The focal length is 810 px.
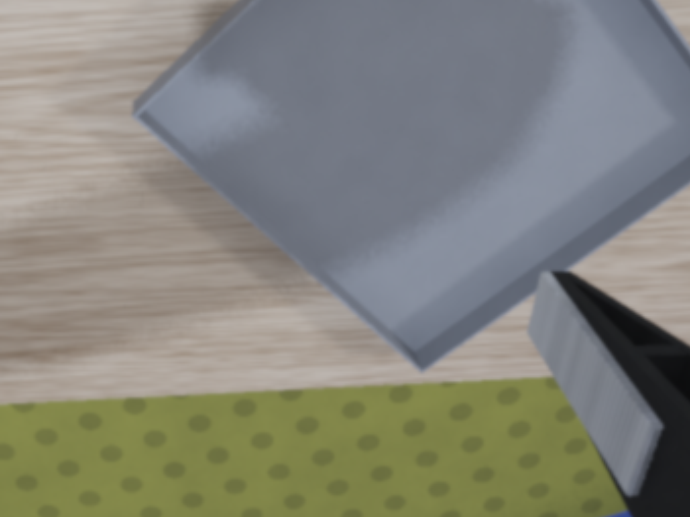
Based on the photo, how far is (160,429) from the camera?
1.962 feet

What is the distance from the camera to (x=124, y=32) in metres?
0.430

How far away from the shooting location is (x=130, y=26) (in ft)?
1.407

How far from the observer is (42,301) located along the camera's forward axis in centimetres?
51.4

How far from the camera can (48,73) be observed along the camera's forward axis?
0.432 m

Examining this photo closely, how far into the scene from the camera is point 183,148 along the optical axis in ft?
1.537

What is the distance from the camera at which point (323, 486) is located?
66.2 centimetres
